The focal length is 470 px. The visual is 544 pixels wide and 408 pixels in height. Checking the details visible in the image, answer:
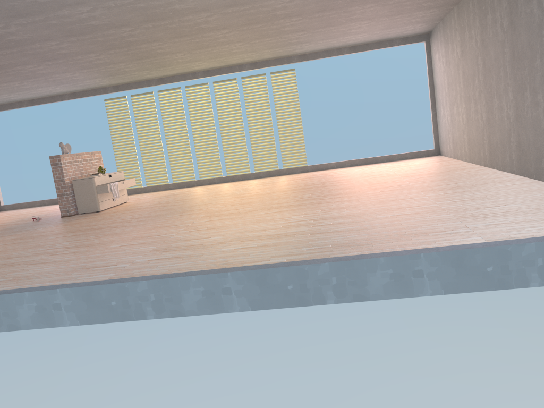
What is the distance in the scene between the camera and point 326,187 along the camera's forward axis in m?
7.09

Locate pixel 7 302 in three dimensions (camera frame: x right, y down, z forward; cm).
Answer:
(-161, 60, 286)

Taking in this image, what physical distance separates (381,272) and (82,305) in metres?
1.75

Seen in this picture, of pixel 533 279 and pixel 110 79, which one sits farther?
pixel 110 79

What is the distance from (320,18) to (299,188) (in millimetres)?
2552

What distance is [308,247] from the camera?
11.6 ft

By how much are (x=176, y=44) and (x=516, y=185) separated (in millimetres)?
5239

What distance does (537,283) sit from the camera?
2.43 meters

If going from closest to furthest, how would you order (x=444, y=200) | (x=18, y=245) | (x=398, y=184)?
(x=444, y=200) < (x=18, y=245) < (x=398, y=184)

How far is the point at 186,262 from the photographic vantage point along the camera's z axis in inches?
142

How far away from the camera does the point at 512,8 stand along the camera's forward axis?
5206 mm

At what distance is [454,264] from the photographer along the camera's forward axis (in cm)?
247

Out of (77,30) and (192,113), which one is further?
(192,113)

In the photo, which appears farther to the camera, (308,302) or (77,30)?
(77,30)

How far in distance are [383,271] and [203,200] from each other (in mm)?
5476

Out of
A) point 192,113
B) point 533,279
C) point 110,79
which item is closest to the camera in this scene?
point 533,279

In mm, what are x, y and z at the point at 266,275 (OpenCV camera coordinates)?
(-28, 400, 2615)

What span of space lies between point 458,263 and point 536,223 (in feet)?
3.98

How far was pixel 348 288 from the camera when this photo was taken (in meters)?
2.57

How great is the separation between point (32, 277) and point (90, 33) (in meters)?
3.52

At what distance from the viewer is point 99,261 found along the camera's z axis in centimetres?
410

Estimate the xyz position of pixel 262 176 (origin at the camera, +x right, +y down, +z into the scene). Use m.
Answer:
(-0.21, -0.61, 10.42)

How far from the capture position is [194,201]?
25.1 feet
